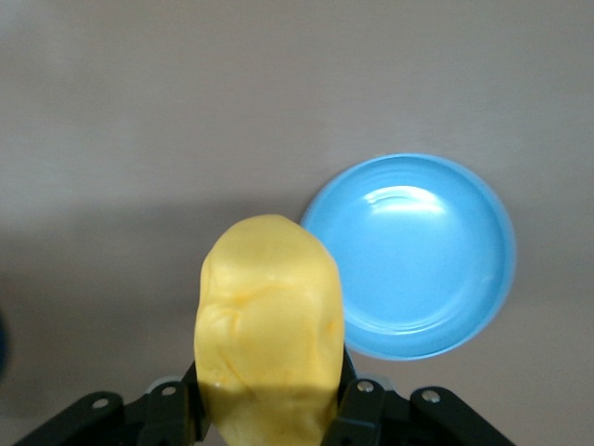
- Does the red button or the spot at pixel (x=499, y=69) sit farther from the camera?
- not in view
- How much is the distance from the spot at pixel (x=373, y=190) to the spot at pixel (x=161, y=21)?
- approximately 27.0 centimeters
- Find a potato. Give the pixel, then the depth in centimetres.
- (x=269, y=325), 11.0 centimeters
